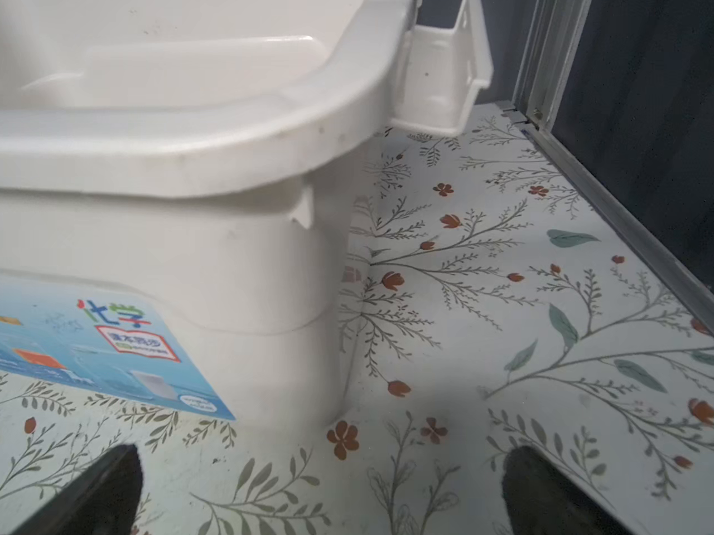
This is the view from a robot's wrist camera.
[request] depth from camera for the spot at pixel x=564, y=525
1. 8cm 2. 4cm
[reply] 1
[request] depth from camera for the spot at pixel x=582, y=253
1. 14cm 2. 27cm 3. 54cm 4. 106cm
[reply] 2
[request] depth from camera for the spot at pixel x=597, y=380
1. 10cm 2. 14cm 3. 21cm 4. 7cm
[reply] 3
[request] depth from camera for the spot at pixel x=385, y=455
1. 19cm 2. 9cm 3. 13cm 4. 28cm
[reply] 1
